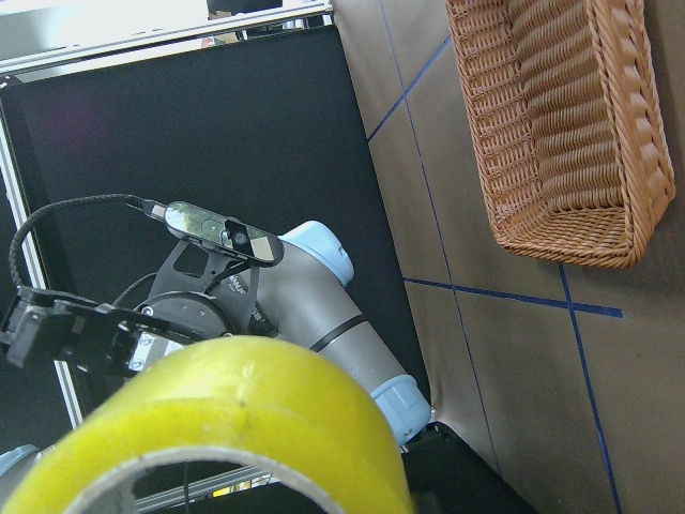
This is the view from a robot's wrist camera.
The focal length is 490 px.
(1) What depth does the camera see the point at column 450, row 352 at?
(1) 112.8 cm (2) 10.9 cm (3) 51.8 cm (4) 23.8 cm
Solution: (1)
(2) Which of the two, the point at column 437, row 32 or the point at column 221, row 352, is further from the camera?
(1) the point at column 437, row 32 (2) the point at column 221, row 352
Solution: (1)
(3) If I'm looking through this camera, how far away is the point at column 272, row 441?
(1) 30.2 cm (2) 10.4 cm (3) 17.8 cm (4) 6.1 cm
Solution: (2)
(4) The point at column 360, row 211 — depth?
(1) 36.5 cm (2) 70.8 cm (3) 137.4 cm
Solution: (3)
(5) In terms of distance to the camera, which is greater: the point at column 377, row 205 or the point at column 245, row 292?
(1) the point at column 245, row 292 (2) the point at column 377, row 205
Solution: (2)
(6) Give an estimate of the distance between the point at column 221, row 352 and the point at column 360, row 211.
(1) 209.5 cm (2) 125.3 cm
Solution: (2)
